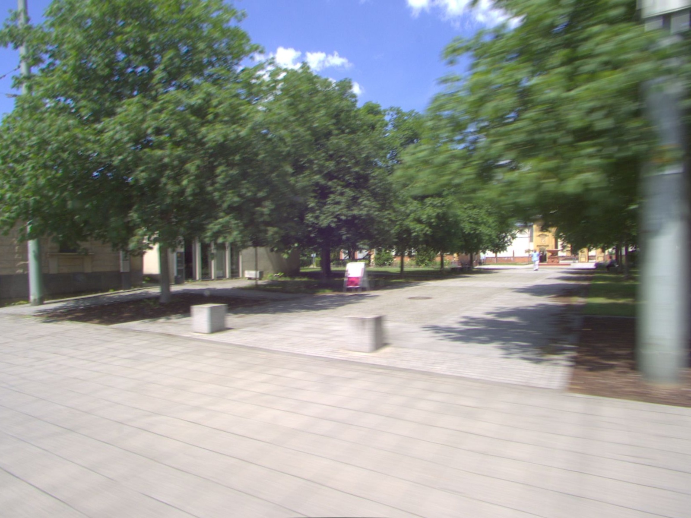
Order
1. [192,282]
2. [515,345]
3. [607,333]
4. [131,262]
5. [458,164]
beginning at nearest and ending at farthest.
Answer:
[458,164]
[515,345]
[607,333]
[131,262]
[192,282]

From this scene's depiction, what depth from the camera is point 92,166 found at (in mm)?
10063

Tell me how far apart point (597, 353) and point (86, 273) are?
651 inches

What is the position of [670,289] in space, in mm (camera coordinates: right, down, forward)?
(3402, 304, 4500)

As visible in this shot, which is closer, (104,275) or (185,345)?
(185,345)

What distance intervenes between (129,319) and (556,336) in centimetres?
949

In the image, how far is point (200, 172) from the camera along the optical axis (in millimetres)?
11323

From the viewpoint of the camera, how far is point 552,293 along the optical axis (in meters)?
15.1

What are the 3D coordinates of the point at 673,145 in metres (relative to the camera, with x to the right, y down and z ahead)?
(3.37, -1.12, 4.45)

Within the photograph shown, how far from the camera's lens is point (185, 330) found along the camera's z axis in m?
8.42

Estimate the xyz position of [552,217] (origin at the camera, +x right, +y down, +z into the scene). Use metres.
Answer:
(3.17, -0.61, 6.58)

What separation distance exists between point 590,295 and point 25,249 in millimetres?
18776

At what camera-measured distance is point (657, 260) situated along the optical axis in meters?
4.55

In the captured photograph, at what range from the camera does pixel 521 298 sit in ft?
43.2

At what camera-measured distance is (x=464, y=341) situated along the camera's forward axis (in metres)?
6.94

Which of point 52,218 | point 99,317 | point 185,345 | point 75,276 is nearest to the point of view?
point 185,345

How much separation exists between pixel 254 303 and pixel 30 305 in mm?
7550

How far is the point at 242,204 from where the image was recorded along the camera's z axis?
10175 mm

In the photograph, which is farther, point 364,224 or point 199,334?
point 364,224

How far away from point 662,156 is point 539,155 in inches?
46.0

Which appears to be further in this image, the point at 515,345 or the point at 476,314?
the point at 476,314

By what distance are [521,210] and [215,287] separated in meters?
15.7

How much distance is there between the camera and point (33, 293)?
13.6 m
